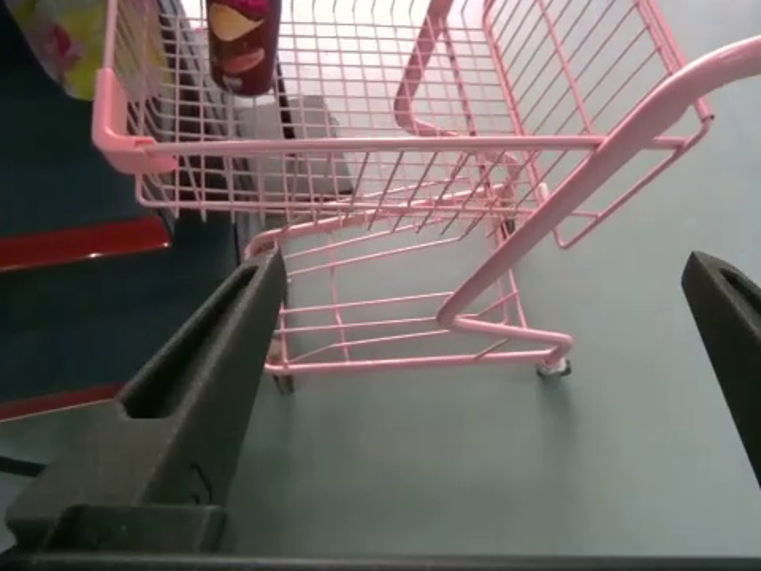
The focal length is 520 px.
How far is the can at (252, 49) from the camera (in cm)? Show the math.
Real span ≈ 6.2 cm
Endpoints: (210, 49), (276, 49)
Apparent span = 276 - 210 = 66 px
Depth = focal length * real span / apparent span = 520 * 6.2 / 66 = 48.8 cm
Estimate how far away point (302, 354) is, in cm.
104.2
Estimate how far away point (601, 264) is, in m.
1.266
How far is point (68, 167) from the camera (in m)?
0.597
